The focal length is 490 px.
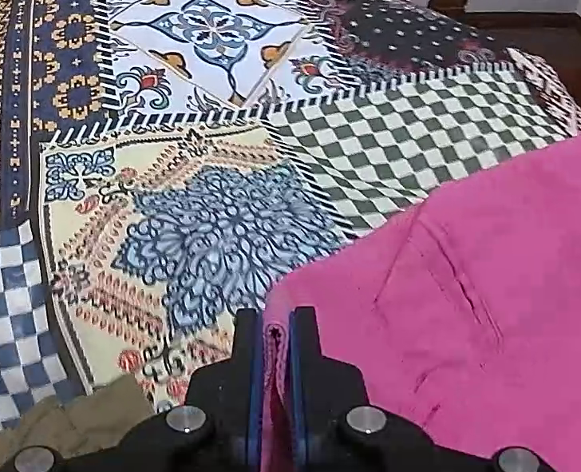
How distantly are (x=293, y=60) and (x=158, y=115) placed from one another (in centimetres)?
13.6

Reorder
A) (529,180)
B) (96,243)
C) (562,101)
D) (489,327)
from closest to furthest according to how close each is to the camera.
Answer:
(489,327) < (529,180) < (96,243) < (562,101)

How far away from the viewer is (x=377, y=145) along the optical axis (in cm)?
37.0

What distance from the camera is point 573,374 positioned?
0.15 metres

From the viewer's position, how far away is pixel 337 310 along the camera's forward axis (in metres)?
0.15

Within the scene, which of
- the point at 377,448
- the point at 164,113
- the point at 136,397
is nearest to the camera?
the point at 377,448

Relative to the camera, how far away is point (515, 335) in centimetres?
15.9

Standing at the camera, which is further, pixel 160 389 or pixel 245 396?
pixel 160 389

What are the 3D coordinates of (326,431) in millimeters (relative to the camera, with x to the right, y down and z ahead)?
(6, 34, 81)

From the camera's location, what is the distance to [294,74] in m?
0.41

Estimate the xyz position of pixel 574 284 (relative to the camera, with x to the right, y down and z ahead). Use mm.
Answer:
(113, 21, 172)

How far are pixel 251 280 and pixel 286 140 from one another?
14.2cm

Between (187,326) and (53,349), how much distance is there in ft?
0.26

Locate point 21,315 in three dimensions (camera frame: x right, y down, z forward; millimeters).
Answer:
(-154, 48, 250)

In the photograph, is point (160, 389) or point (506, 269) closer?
point (506, 269)

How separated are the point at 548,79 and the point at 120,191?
438 mm

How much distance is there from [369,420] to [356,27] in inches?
17.02

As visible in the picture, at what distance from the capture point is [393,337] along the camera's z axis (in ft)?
0.50

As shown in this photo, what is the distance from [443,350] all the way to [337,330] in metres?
0.04

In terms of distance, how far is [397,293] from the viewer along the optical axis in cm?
15.9

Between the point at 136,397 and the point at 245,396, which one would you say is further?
the point at 136,397

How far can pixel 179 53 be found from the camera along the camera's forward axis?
1.274 ft

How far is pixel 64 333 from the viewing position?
249mm
